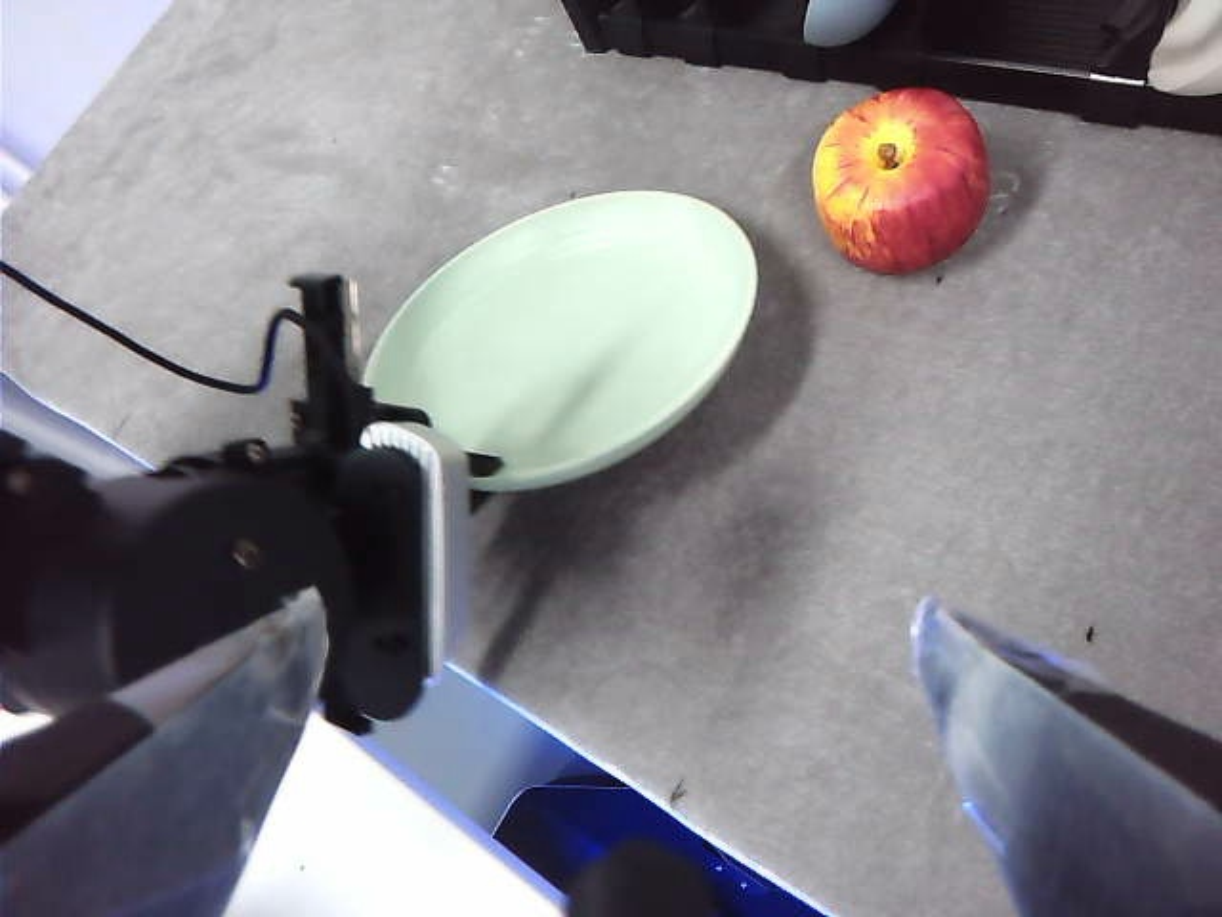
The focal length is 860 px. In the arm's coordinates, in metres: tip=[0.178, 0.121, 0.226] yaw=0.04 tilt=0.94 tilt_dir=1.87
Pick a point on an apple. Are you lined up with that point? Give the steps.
Apple: at (898, 176)
Where the gripper would land if lowered vertically: (820, 812)
Error right in the picture ≈ 0.064 m
Error up in the picture ≈ 0.224 m
Picture right, in the arm's axes = (cos(yaw), sin(yaw)) = (cos(0.04), sin(0.04)) = (0.999, 0.040)
Picture up, in the arm's axes = (-sin(yaw), cos(yaw)) = (-0.040, 0.999)
Move = error right × picture right + error up × picture up = 0.064 × (0.999, 0.040) + 0.224 × (-0.040, 0.999) = (0.055, 0.226) m
New position = tip + move = (0.178, 0.121) + (0.055, 0.226) = (0.233, 0.347) m
Length of the move = √(0.055² + 0.226²) = 0.233 m
Lined up (within 0.02 m)? 0.233 ≥ 0.02, so no
